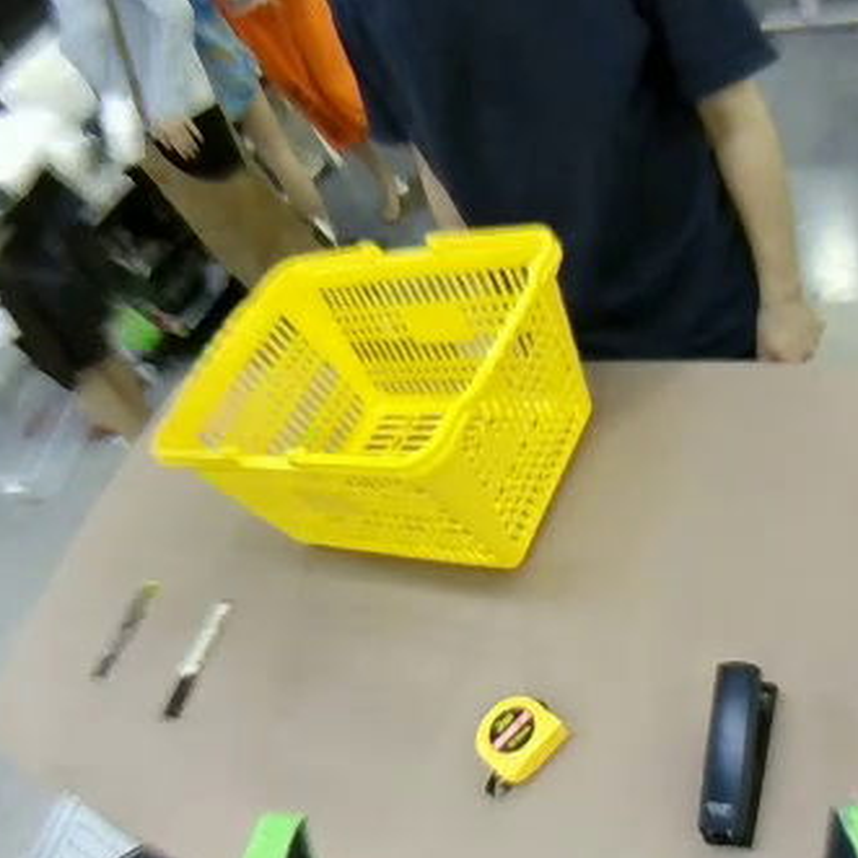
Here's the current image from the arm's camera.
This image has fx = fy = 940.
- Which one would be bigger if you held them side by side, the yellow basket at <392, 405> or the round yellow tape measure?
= yellow basket
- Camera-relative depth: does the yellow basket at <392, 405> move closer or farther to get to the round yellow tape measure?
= closer
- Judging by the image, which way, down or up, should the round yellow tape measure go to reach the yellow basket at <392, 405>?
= up
